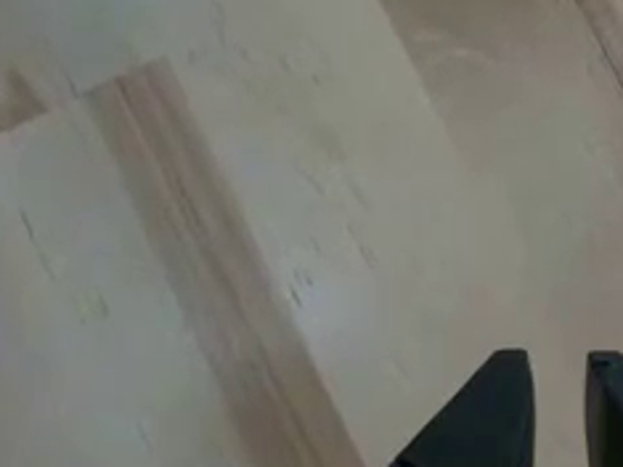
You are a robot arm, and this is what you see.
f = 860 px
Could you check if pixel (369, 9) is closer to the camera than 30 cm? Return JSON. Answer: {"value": true}
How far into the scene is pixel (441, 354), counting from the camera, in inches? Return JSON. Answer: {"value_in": 6.7}
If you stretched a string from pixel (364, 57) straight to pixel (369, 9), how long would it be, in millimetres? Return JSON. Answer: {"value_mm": 10}
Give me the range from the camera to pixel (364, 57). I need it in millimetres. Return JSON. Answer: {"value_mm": 180}
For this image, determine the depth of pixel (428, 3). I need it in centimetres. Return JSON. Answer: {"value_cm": 18.0}
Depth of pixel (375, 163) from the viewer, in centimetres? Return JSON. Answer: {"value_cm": 17.7}
